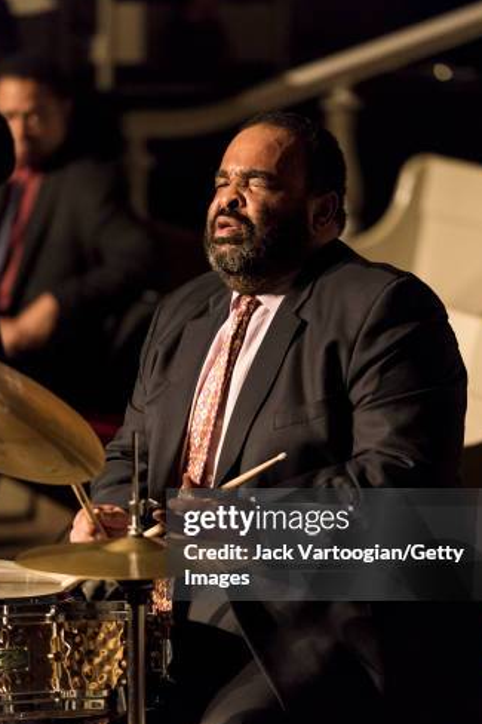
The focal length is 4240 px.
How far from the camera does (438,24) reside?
1514 cm

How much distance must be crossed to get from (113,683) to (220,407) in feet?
2.65

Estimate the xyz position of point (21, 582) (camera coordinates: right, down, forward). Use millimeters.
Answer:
(-399, 400, 7688)

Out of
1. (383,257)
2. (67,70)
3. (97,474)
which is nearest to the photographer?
(97,474)

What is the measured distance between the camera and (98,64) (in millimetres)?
15805

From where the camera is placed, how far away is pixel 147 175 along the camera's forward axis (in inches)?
631

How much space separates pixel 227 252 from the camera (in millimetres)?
7838

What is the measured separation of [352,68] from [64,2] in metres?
1.06

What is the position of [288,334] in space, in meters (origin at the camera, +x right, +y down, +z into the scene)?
(0.09, -0.05, 7.85)

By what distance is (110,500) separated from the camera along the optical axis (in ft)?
26.9

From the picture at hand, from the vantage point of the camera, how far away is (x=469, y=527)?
793cm

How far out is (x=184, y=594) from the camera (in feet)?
25.1

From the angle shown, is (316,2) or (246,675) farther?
(316,2)

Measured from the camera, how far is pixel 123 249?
12.6 meters

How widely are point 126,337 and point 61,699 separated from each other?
204 inches

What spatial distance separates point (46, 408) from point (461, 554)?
3.76 feet

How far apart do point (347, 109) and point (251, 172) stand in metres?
7.29

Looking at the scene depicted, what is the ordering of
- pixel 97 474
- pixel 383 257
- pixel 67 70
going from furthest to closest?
pixel 67 70 → pixel 383 257 → pixel 97 474

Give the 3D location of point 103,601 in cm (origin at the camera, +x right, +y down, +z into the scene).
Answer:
(-24, 42, 737)

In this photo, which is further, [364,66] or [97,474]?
[364,66]

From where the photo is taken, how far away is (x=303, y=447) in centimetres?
763

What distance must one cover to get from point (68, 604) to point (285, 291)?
3.13ft
